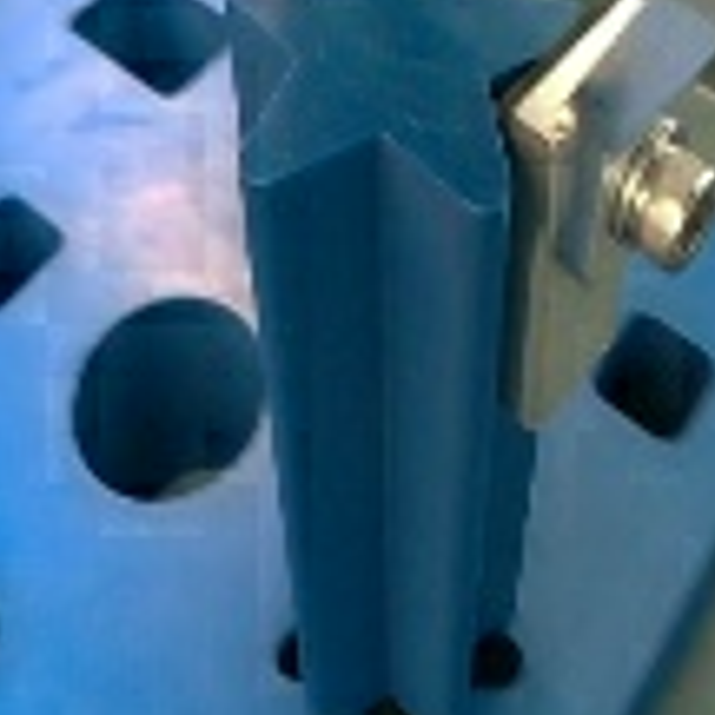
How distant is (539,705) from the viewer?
0.187 meters

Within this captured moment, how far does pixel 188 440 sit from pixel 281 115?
155 mm

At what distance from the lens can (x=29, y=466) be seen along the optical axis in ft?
0.718

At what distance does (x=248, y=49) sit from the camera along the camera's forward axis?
0.131 metres

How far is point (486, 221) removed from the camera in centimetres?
11.0

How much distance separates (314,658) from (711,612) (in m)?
0.125

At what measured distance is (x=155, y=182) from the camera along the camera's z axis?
0.260 metres

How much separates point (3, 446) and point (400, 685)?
99 mm

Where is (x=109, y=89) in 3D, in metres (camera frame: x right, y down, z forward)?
(-0.065, -0.052, 0.278)

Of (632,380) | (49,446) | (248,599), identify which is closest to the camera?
(248,599)

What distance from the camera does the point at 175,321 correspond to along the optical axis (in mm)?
244

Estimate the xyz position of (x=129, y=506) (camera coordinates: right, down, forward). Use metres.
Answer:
(-0.047, 0.023, 0.213)

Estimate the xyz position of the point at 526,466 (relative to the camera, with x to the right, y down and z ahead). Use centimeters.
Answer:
(2.7, 1.3, 16.2)

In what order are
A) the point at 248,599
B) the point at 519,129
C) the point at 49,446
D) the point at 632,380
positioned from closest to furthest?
the point at 519,129 < the point at 248,599 < the point at 49,446 < the point at 632,380

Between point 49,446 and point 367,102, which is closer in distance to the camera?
point 367,102

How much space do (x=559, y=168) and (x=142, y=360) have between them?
0.153 metres

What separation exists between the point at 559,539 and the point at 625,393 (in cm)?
5.3

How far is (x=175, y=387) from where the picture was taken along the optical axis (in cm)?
25.5

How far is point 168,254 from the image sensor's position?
24.7 cm

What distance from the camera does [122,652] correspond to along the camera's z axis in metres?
0.196

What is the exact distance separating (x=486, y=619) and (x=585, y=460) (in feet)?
0.150

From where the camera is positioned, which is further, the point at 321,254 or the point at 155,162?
the point at 155,162

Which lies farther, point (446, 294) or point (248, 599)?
point (248, 599)
